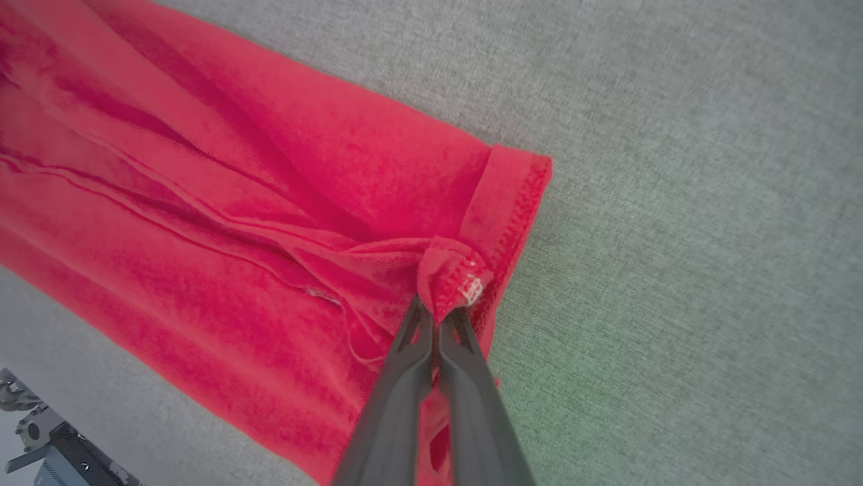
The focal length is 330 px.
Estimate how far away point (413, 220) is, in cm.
10.8
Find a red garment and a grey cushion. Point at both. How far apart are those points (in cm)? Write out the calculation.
Red garment: at (241, 203), depth ≈ 11.5 cm
Grey cushion: at (678, 356), depth ≈ 11.0 cm
Offset in the image plane ≈ 15.8 cm
Depth offset = 11.5 − 11.0 = 0.5 cm
Total distance = √(offset in the image plane² + depth offset²) = √(15.8² + 0.5²) = 15.8 cm
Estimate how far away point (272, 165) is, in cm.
11.6
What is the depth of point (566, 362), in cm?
11.5
